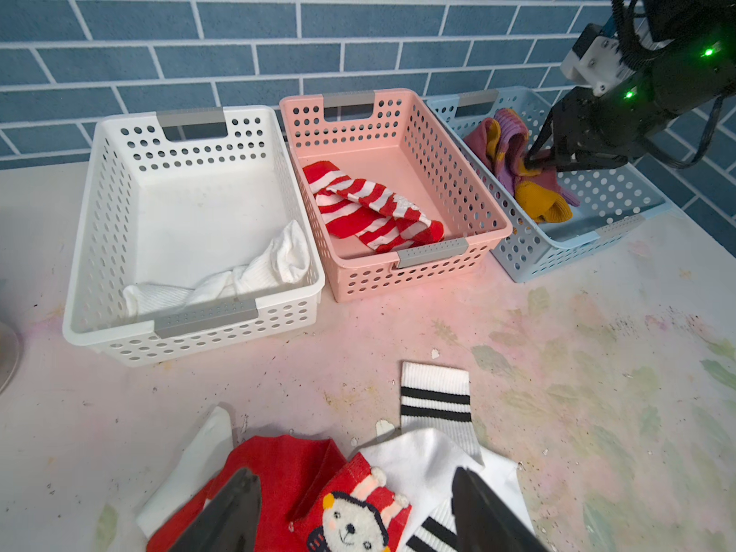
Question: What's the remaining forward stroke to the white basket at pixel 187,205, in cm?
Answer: Roughly 37 cm.

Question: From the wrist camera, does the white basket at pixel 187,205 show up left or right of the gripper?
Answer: I'd say left.

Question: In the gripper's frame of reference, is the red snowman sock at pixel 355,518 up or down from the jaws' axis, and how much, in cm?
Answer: The TCP, moving up or down in the gripper frame to center on the red snowman sock at pixel 355,518, needs to go 16 cm down.

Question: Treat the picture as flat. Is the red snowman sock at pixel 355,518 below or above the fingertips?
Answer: The red snowman sock at pixel 355,518 appears below the fingertips in the picture.

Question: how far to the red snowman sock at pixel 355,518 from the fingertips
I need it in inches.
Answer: The fingertips are 7 in from the red snowman sock at pixel 355,518.

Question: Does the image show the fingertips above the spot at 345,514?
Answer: Yes.

